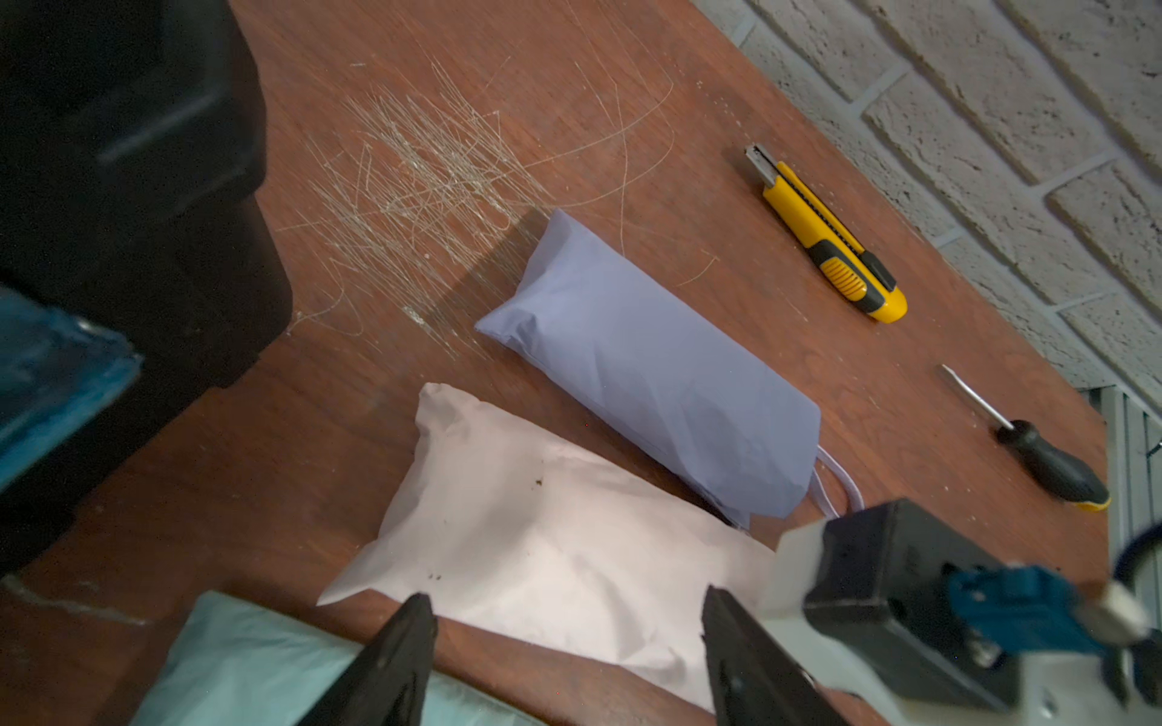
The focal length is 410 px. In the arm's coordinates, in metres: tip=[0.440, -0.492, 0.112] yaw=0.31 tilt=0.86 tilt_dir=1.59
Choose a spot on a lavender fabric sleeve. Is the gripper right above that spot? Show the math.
Lavender fabric sleeve: at (590, 321)
Spot straight below the gripper: (526, 580)
Error right in the image ~ 0.026 m
Error up in the image ~ 0.098 m
Image right, in the arm's axes = (cos(yaw), sin(yaw)) = (cos(0.31), sin(0.31)) = (0.952, 0.305)
Image up, in the arm's axes = (-sin(yaw), cos(yaw)) = (-0.305, 0.952)
Move = error right * image right + error up * image up = 0.026 * (0.952, 0.305) + 0.098 * (-0.305, 0.952) = (-0.005, 0.101) m
New position = tip + move = (0.440, -0.492) + (-0.005, 0.101) = (0.435, -0.391) m
Distance to move = sqrt((-0.005)**2 + 0.101**2) = 0.101 m
Lined up (within 0.02 m)? 0.101 >= 0.02, so no
